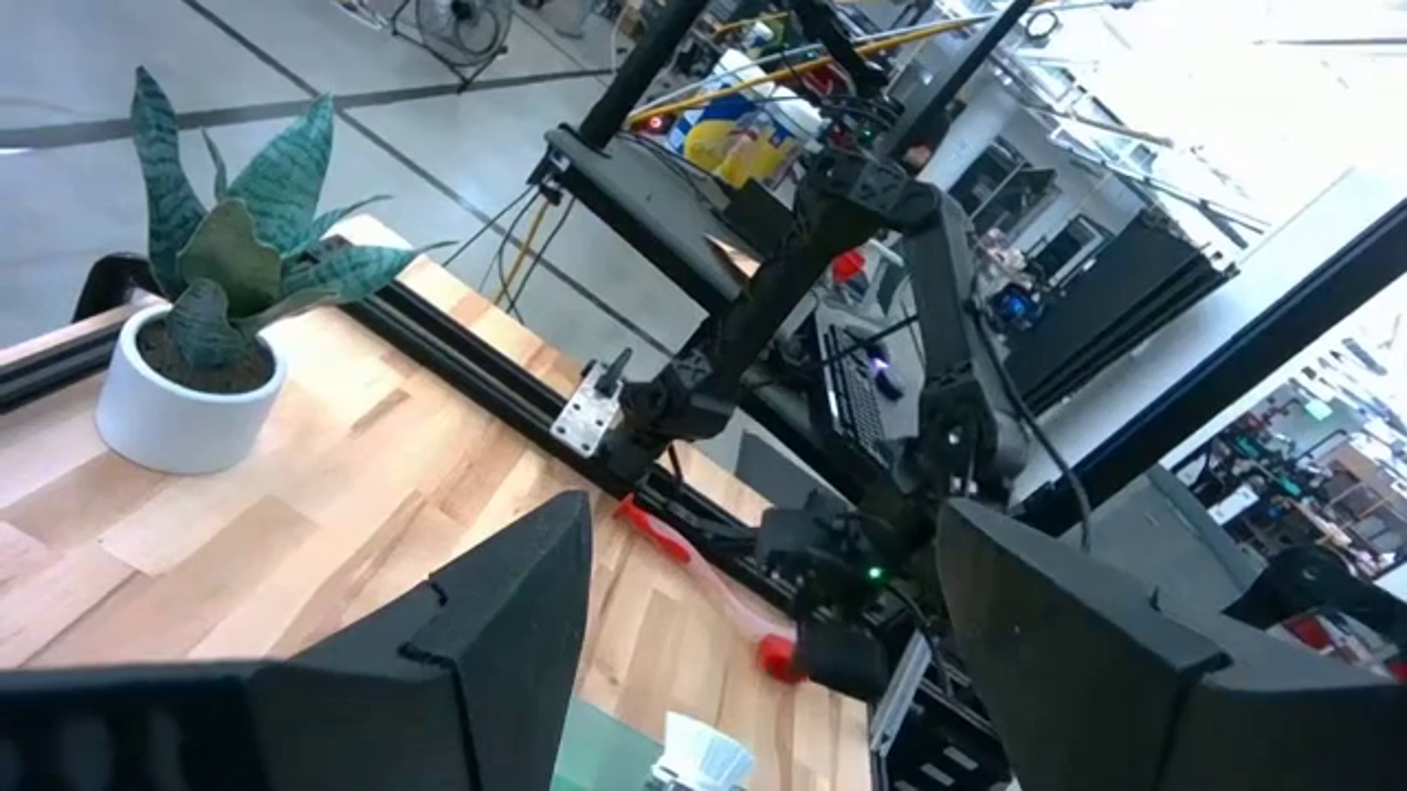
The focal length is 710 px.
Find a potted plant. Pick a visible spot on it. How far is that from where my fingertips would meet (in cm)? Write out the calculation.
Where the fingertips would meet: at (775, 527), depth ≈ 11.0 cm
Potted plant: at (247, 264), depth ≈ 40.1 cm
Ahead = object depth - fingertip depth = 40.1 - 11.0 = 29.1 cm
Right of the fingertips ≈ -27.3 cm
Down from the fingertips ≈ -9.8 cm
Distance = √(ahead² + right² + down²) = √(29.1² + (-27.3)² + (-9.8)²) = 41.1 cm
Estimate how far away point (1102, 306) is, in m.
3.428
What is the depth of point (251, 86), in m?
2.456
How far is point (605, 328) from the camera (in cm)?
277.0
